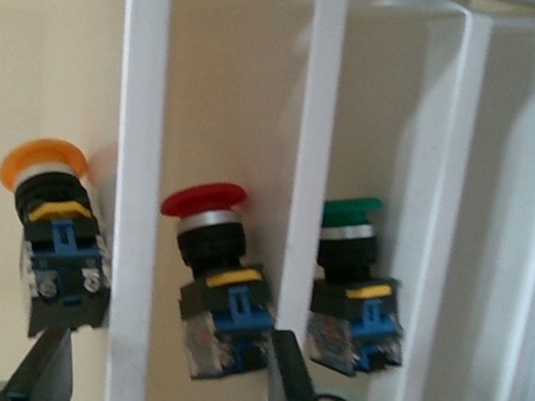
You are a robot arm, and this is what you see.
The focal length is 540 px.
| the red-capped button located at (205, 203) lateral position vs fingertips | 1.2 cm to the right |
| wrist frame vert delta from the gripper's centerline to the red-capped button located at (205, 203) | 4.2 cm up |
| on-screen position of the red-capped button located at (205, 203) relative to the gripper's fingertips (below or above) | above |
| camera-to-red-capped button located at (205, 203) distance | 22.7 cm |
